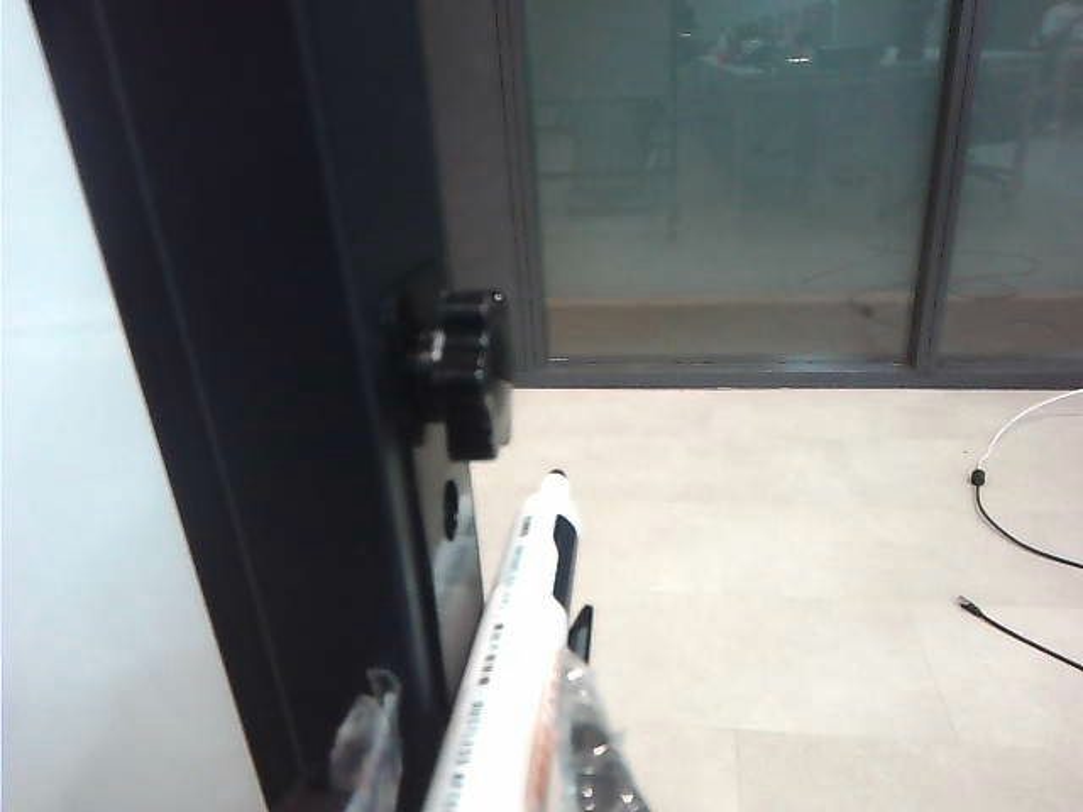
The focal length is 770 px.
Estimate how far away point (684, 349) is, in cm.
209.3
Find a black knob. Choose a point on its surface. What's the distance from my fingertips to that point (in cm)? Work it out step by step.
Where the fingertips would meet: at (479, 703), depth ~ 9.6 cm
Black knob: at (464, 362), depth ~ 9.2 cm
Ahead = object depth - fingertip depth = 9.2 - 9.6 = -0.4 cm
Right of the fingertips ~ -0.1 cm
Down from the fingertips ~ -4.2 cm
Straight-line distance = sqrt(ahead**2 + right**2 + down**2) = sqrt((-0.4)**2 + (-0.1)**2 + (-4.2)**2) = 4.2 cm
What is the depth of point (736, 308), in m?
2.029
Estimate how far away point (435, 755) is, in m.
0.109
